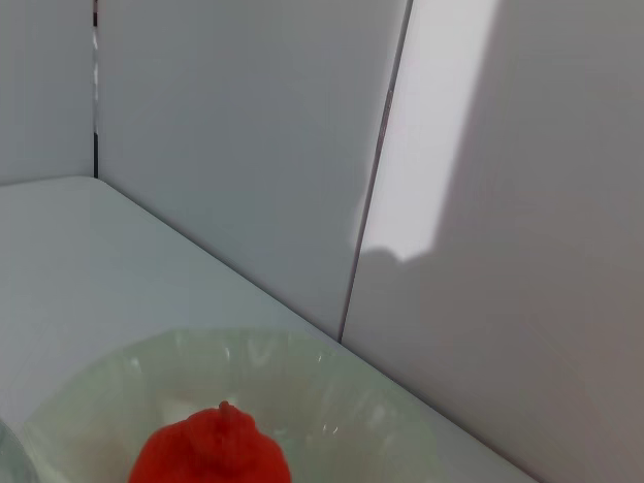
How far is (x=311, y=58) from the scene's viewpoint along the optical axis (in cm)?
48.2

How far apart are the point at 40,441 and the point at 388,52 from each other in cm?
31.8

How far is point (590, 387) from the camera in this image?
38.2 cm

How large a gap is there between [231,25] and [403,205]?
0.225 metres

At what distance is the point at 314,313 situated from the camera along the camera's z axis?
1.779 feet

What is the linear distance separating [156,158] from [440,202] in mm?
352

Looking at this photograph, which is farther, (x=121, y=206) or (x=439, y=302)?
(x=121, y=206)

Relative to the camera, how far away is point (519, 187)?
1.264 ft

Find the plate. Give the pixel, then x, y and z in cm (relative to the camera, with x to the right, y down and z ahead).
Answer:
(384, 425), at (3.8, 11.1, 37.8)

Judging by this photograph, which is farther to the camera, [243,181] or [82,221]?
[82,221]

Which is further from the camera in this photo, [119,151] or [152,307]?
[119,151]

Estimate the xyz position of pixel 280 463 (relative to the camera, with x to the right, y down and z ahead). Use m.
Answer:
(-0.022, 0.118, 0.333)

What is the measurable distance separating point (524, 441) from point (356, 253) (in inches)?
7.10

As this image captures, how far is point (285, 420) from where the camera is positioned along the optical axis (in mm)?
397

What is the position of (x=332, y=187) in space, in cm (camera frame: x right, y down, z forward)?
(0.9, -4.3, 49.5)

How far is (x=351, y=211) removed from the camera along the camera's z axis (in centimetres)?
48.7

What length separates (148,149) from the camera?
67.0cm

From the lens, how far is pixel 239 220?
1.927ft

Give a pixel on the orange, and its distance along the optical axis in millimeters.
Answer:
(210,452), 302 millimeters
